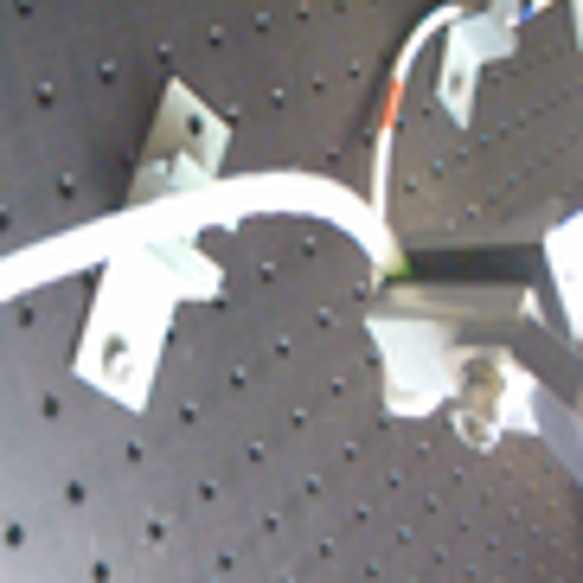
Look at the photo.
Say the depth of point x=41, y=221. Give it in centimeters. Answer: 20.7 centimeters.
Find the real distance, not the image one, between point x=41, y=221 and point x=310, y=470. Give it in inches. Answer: 5.5 inches.
